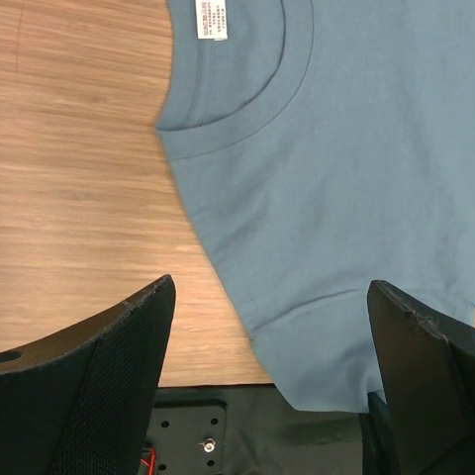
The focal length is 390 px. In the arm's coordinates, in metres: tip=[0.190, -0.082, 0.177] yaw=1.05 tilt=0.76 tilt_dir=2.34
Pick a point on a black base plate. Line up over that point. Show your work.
Black base plate: pixel (213, 426)
Going straight down, the gripper lands at: (221, 232)
Offset right in the picture ≈ -0.012 m
Offset up in the picture ≈ -0.167 m
Picture right, in the arm's axes = (cos(yaw), sin(yaw)) = (cos(1.05), sin(1.05)) = (0.498, 0.867)
Picture up, in the arm's axes = (-sin(yaw), cos(yaw)) = (-0.867, 0.498)
Move = offset right × picture right + offset up × picture up = -0.012 × (0.498, 0.867) + (-0.167) × (-0.867, 0.498) = (0.139, -0.094) m
Goal = tip + move = (0.190, -0.082) + (0.139, -0.094) = (0.329, -0.176) m
Length of the move = √(0.139² + (-0.094)²) = 0.168 m
Already lined up (within 0.02 m)? 0.168 ≥ 0.02, so no
